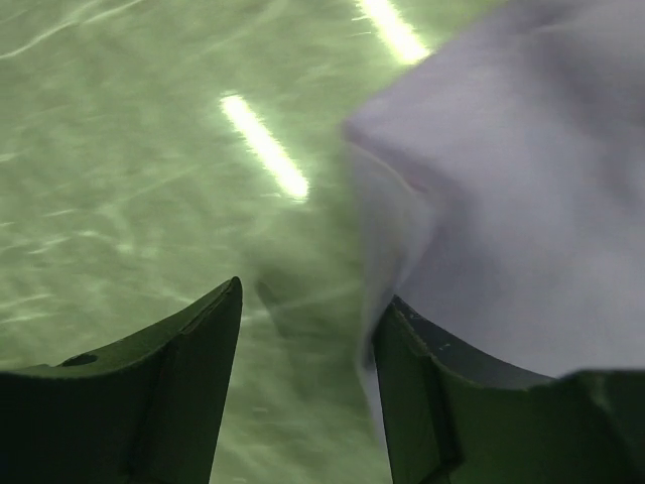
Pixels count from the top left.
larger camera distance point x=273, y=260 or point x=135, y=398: Point x=273, y=260
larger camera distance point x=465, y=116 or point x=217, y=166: Point x=217, y=166
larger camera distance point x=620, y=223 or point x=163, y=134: Point x=163, y=134
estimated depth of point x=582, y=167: 0.13 m
